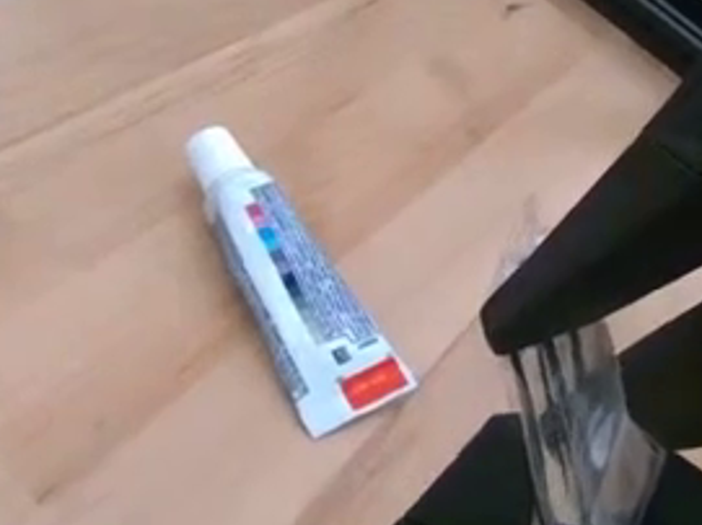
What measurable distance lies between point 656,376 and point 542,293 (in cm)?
2.5

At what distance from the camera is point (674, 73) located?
44.0 cm

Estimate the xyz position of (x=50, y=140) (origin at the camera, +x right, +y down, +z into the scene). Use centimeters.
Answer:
(-9.0, -3.7, 27.9)

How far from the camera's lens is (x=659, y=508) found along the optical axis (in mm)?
75

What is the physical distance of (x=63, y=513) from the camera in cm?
21.0

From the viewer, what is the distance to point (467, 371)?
0.893 feet

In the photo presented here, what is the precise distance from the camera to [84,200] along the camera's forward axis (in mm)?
268

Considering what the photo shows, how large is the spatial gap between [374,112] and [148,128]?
0.088m

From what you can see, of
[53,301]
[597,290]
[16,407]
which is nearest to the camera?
[597,290]

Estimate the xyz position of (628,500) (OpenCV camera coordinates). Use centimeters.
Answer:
(2.8, 2.4, 8.2)

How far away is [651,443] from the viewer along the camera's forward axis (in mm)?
91

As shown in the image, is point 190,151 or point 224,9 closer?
point 190,151

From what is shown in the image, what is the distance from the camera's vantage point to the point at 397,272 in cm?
29.0

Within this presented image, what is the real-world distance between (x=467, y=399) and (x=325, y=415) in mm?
50

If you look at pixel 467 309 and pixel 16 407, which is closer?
pixel 16 407

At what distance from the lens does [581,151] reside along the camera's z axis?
36.9 centimetres

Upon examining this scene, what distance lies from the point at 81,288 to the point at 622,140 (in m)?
0.250

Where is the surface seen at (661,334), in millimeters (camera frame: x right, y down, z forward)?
(48, 11, 125)

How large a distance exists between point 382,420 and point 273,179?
0.082 m

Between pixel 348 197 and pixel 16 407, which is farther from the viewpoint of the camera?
pixel 348 197

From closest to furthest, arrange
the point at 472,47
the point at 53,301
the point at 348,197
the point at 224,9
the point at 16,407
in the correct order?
the point at 16,407 < the point at 53,301 < the point at 348,197 < the point at 224,9 < the point at 472,47

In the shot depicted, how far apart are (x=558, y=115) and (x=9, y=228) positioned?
0.766ft

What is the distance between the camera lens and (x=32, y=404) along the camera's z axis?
22.5 centimetres
